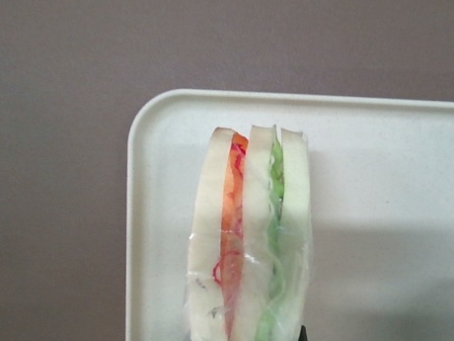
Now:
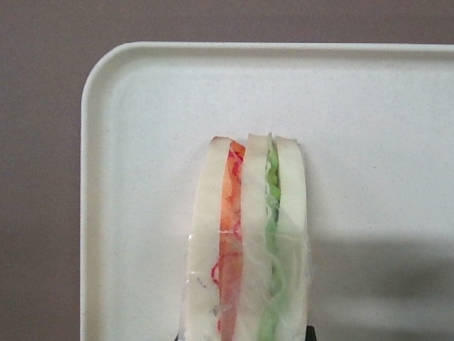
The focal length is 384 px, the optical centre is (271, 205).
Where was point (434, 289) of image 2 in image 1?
[435, 305]
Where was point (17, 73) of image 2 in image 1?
[62, 110]
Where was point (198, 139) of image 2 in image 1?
hidden
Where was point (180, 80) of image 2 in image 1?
[216, 122]
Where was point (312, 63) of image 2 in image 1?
[335, 111]
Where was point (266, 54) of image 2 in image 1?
[296, 102]
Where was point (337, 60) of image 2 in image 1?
[356, 109]
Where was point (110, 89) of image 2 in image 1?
[152, 129]
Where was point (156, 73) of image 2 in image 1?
[194, 115]
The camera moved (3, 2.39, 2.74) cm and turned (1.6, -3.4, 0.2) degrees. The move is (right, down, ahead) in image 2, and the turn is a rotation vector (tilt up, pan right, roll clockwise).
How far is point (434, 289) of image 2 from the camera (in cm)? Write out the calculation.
In image 1: (435, 305)
Lens distortion: small
Without the rotation = (435, 305) rotated by (-1.6, 3.4, -0.2) degrees = (464, 319)
Disparity in x = 464 - 434 = 30 px
Pixels from centre = 464 - 271 = 193 px
Depth = (focal length · move right - pixels from centre · move ahead) / disparity = (384 · 3 - 193 · 2.74) / 30 = (1152 - 528.82) / 30 = 623.18 / 30 = 20.8 cm
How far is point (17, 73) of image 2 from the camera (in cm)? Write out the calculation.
In image 1: (62, 110)
Lens distortion: small
Without the rotation = (62, 110) rotated by (-1.6, 3.4, -0.2) degrees = (92, 125)
Disparity in x = 92 - 17 = 75 px
Pixels from centre = 92 - 271 = -179 px
Depth = (focal length · move right - pixels from centre · move ahead) / disparity = (384 · 3 - (-179) · 2.74) / 75 = (1152 - (-490.46)) / 75 = 1642.46 / 75 = 21.9 cm
